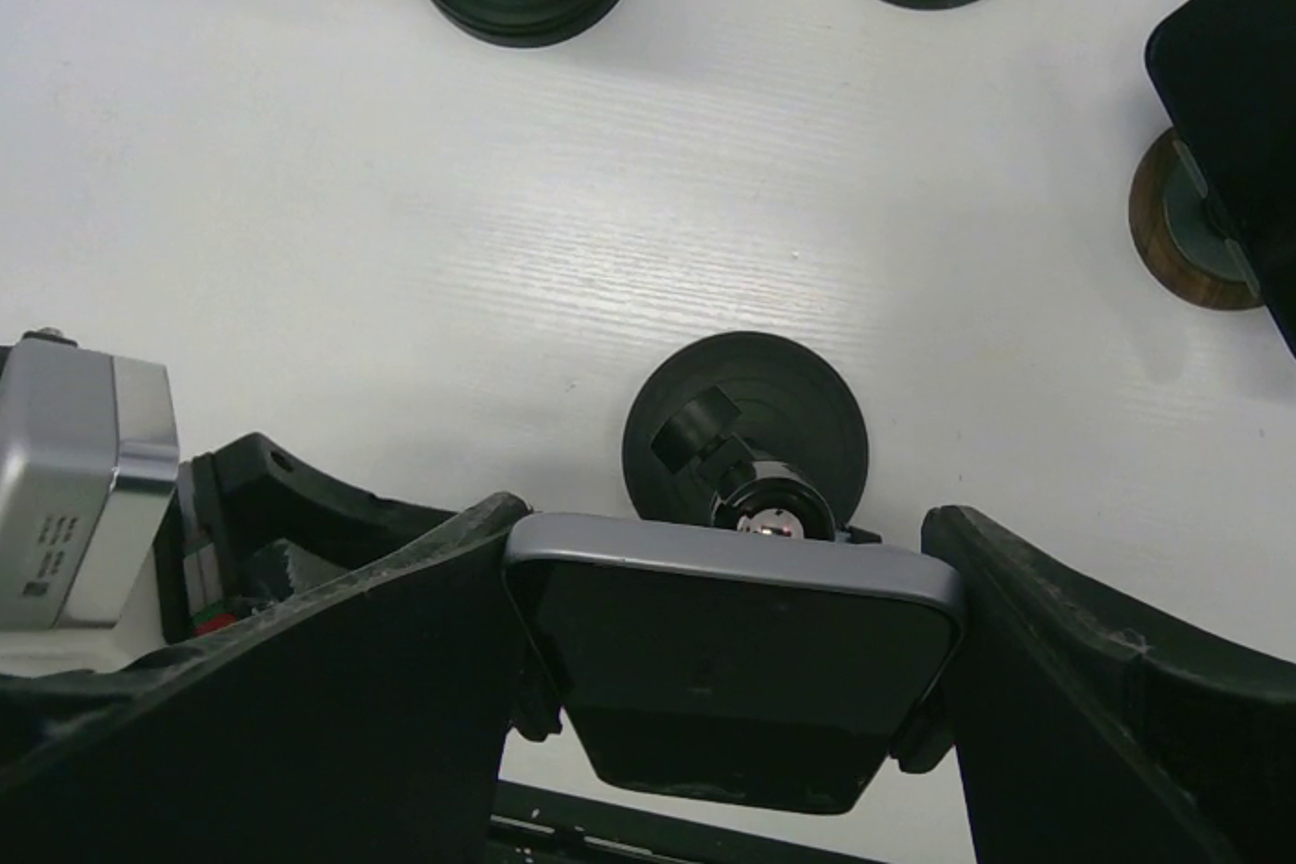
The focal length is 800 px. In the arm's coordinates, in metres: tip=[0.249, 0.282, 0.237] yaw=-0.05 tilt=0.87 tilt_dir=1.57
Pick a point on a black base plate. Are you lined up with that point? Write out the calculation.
Black base plate: at (802, 421)
Going straight down, the gripper lands at: (732, 516)
Gap right in the picture ~ 0.016 m
Gap up in the picture ~ 0.016 m
Picture right, in the arm's axes = (cos(yaw), sin(yaw)) = (cos(-0.05), sin(-0.05)) = (0.999, -0.050)
Picture up, in the arm's axes = (-sin(yaw), cos(yaw)) = (0.050, 0.999)
Move = gap right * picture right + gap up * picture up = 0.016 * (0.999, -0.050) + 0.016 * (0.050, 0.999) = (0.017, 0.015) m
Goal = tip + move = (0.249, 0.282) + (0.017, 0.015) = (0.266, 0.297) m
Distance to move = sqrt(0.017**2 + 0.015**2) = 0.023 m
Lined up (within 0.02 m)? 0.023 >= 0.02, so no
